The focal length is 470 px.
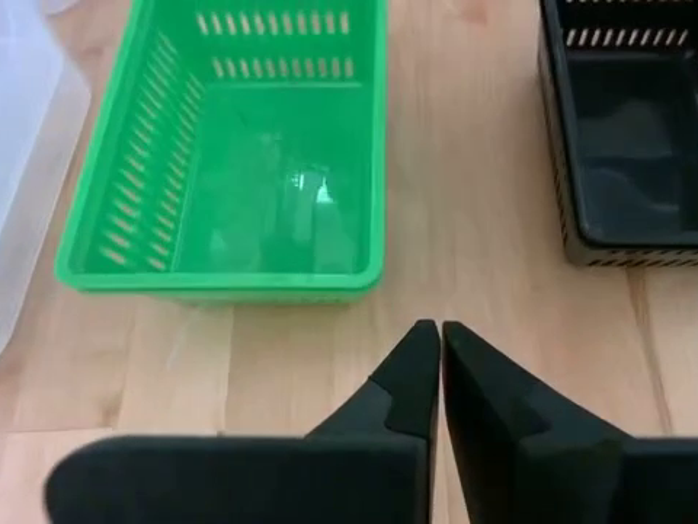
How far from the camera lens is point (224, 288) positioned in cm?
17.2

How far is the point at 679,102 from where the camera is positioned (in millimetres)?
241

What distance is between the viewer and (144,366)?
223 mm

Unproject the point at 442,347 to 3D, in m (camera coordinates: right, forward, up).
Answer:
(0.019, 0.092, -0.017)

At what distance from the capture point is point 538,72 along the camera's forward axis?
0.258 m

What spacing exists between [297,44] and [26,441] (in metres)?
0.225

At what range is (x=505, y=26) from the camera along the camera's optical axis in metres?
0.280

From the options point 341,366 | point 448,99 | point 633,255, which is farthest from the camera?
point 448,99

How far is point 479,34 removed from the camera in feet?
0.919

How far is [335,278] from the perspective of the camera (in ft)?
0.542

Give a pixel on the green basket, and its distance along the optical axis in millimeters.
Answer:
(224,146), 262 millimeters

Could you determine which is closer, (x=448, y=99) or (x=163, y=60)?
(x=163, y=60)

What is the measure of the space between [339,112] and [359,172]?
0.133 ft

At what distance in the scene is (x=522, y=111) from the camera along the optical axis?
25.5cm

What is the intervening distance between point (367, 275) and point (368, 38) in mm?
137

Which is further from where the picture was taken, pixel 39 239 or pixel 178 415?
pixel 39 239

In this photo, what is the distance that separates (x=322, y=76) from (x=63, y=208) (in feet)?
0.506

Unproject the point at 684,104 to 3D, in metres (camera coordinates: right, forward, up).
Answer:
(0.184, 0.240, 0.087)
